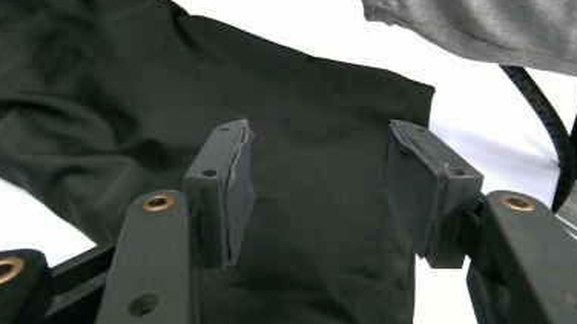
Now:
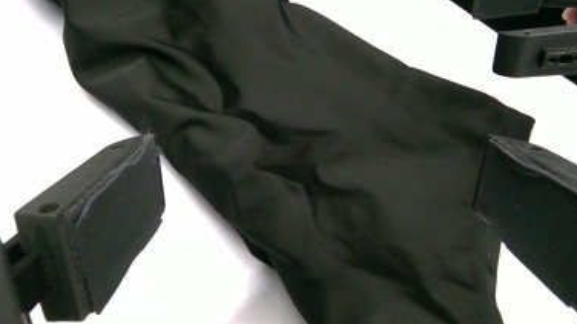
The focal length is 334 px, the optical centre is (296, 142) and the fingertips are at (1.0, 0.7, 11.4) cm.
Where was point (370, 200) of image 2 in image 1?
[272, 207]
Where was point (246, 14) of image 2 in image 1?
[139, 38]
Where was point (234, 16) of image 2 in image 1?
[125, 43]
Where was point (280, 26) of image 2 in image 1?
[177, 43]
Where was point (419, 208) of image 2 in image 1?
[327, 202]
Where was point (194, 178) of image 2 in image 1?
[80, 225]
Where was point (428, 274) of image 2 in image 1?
[330, 271]
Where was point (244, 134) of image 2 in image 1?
[123, 171]
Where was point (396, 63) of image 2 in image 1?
[301, 57]
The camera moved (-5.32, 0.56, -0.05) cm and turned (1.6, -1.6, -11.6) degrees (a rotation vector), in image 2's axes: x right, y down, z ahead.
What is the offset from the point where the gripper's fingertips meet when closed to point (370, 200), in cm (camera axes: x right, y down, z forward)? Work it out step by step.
In image 1: (272, 207)
Lens distortion: small
Corrected for the turn = (272, 207) rotated by (-1.6, 1.6, 11.6) degrees = (268, 211)
Parallax in x = 268 − 370 = -102 px
Pixels from centre = 268 − 296 = -28 px
Depth = (focal length × move right − pixels from centre × move ahead) / parallax = (334 × (-5.32) − (-28) × (-0.05)) / (-102) = (-1776.88 − 1.4) / (-102) = -1778.28 / (-102) = 17.4 cm
Right of the camera = (x − centre x) × depth / focal length = (370 − 296) × 17.4 / 334 = 3.9 cm
Down from the camera = (y − centre y) × depth / focal length = (200 − 142) × 17.4 / 334 = 3.0 cm
From the fingertips = (right, down, depth) − fingertips = (3.9, 3.0, 17.4) − (1.0, 0.7, 11.4) = (2.9, 2.3, 6.0) cm
Between the fingers? no
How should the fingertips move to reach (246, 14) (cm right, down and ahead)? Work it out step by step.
In image 1: (139, 38)
Lens distortion: small
Corrected for the turn = (139, 38) rotated by (-1.6, 1.6, 11.6) degrees = (174, 21)
Parallax in x = 174 − 246 = -72 px
Pixels from centre = 174 − 296 = -122 px
Depth = (focal length × move right − pixels from centre × move ahead) / parallax = (334 × (-5.32) − (-122) × (-0.05)) / (-72) = (-1776.88 − 6.1) / (-72) = -1782.98 / (-72) = 24.8 cm
Right of the camera = (x − centre x) × depth / focal length = (246 − 296) × 24.8 / 334 = -3.7 cm
Down from the camera = (y − centre y) × depth / focal length = (14 − 142) × 24.8 / 334 = -9.5 cm
From the fingertips = (right, down, depth) − fingertips = (-3.7, -9.5, 24.8) − (1.0, 0.7, 11.4) = (-4.7, -10.2, 13.4) cm
Between the fingers? no
